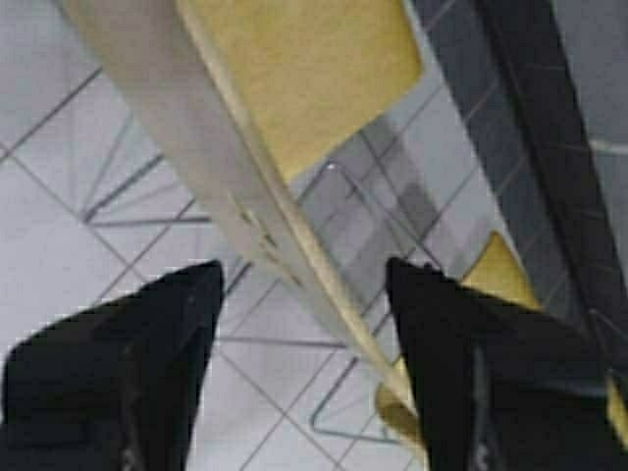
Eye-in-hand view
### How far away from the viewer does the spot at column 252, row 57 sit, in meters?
about 0.711 meters

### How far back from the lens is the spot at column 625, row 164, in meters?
about 1.628 meters

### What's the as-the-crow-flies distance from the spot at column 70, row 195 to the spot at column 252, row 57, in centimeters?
about 47.2 centimeters

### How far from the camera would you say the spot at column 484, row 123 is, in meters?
about 1.576 meters

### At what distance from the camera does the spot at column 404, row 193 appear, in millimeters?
about 1471 millimeters

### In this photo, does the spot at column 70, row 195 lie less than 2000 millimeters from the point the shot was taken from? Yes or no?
yes

